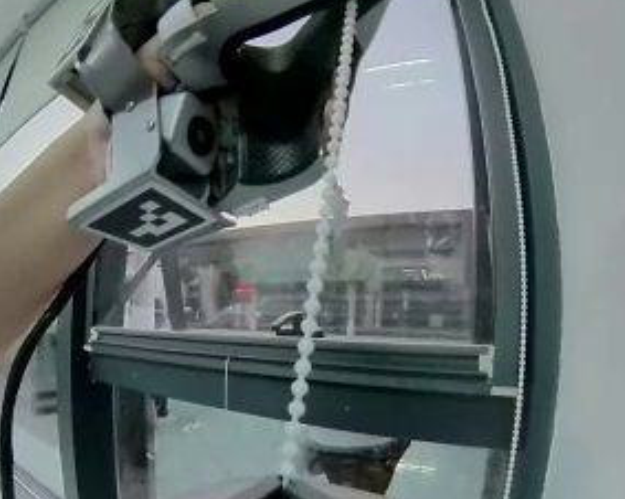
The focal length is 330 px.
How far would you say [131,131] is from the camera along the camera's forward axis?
136mm

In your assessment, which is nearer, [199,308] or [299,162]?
[299,162]

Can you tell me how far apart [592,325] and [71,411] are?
970mm

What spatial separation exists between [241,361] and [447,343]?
304 mm

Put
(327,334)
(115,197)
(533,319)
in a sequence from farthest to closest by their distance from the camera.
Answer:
(327,334)
(533,319)
(115,197)

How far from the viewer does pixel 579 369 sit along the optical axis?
30.3 centimetres

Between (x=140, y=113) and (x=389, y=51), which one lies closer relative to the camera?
(x=140, y=113)

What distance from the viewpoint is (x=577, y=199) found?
33.9 cm

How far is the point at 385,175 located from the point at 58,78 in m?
0.438

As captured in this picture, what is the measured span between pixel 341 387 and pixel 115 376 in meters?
0.503

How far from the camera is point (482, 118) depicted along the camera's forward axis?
1.410 ft

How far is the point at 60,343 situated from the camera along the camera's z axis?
0.645 meters

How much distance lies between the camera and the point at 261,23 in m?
0.147

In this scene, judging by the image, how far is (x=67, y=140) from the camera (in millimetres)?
164

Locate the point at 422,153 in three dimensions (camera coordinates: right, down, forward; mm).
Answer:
(165, -147, 499)

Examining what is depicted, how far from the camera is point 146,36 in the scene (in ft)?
0.504

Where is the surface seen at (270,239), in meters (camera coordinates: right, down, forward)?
(-0.071, -0.018, 0.570)

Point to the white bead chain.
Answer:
[325,237]
